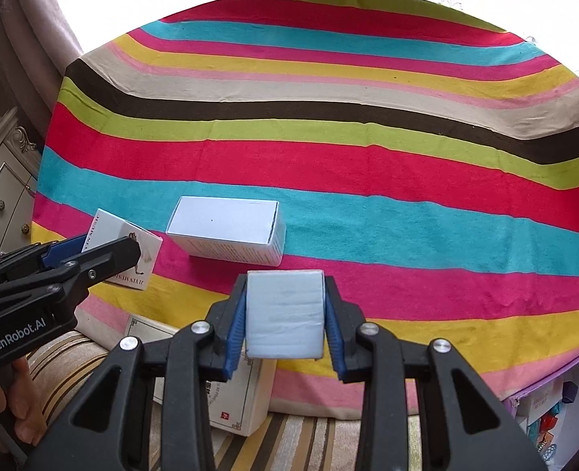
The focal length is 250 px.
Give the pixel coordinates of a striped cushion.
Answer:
(295, 449)

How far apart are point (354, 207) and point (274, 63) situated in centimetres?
31.3

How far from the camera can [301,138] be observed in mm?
259

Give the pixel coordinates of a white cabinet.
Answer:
[1, 192]

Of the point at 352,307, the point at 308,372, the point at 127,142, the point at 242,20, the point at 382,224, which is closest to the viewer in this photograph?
the point at 352,307

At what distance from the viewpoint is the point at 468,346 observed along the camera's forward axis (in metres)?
0.14

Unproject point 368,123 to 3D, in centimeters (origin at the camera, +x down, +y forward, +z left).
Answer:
(-13.2, 26.0, -9.5)

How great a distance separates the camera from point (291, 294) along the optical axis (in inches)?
4.08

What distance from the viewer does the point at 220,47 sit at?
13.85 inches

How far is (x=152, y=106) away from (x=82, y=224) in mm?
212

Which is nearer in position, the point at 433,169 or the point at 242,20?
the point at 433,169

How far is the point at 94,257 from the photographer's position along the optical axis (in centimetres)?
10.1

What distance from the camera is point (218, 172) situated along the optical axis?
0.25 metres

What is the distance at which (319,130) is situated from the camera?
0.858ft

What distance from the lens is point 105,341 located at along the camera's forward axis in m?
0.17

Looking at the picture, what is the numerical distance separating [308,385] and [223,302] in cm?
10.1

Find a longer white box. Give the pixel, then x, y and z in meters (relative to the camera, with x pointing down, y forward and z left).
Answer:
(229, 230), at (-0.003, 0.165, 0.041)

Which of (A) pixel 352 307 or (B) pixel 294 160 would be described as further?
(B) pixel 294 160

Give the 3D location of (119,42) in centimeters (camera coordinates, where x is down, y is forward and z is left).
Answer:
(-35.2, 26.7, 32.3)

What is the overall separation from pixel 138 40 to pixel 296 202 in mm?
475

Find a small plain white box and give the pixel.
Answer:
(284, 314)
